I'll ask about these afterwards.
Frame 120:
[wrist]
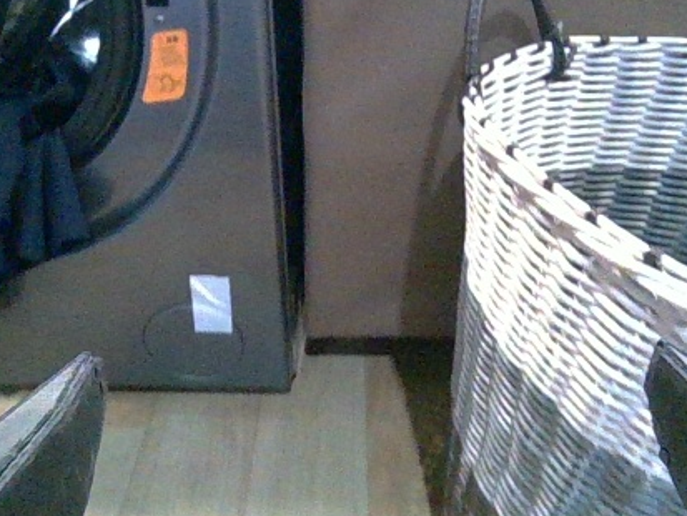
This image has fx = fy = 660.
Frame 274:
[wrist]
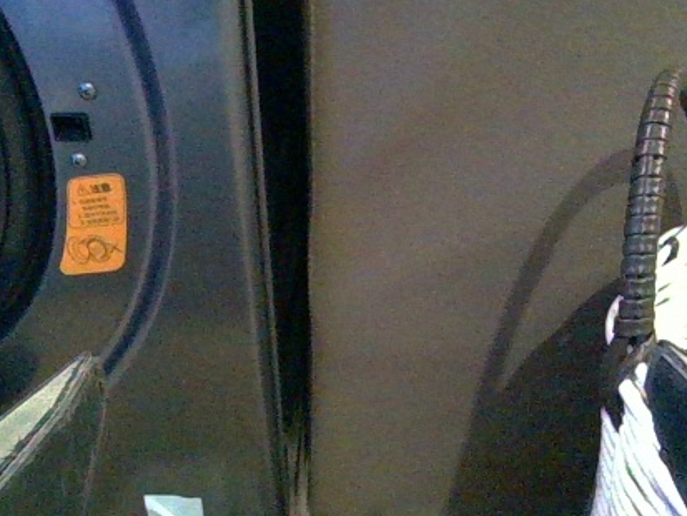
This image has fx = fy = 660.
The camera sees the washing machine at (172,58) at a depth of 29.1 centimetres.
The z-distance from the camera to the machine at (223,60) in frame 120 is 53.4 centimetres.
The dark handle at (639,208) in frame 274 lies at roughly 22.9 centimetres from the camera.
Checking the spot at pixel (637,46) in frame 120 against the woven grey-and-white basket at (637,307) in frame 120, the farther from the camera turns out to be the spot at pixel (637,46) in frame 120.
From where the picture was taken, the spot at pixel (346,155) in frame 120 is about 58.5 centimetres away.
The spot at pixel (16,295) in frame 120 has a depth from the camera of 62.9 centimetres.
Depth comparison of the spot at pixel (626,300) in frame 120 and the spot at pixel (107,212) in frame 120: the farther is the spot at pixel (107,212) in frame 120.
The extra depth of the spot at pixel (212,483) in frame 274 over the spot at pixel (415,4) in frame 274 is 15.5 centimetres.
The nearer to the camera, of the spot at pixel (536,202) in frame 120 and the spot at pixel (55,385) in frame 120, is the spot at pixel (55,385) in frame 120.
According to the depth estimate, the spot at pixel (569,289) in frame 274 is 38.4 centimetres from the camera.
